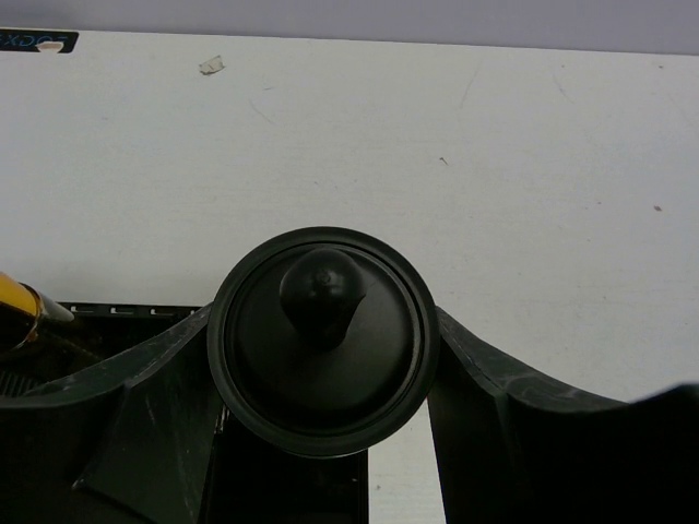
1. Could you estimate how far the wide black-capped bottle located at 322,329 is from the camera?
Its depth is about 8.8 centimetres.
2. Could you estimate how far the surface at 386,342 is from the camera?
Its depth is about 11.1 centimetres.
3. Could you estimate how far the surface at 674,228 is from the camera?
Its depth is about 39.3 centimetres.
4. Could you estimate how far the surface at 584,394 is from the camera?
Its depth is about 7.3 centimetres.
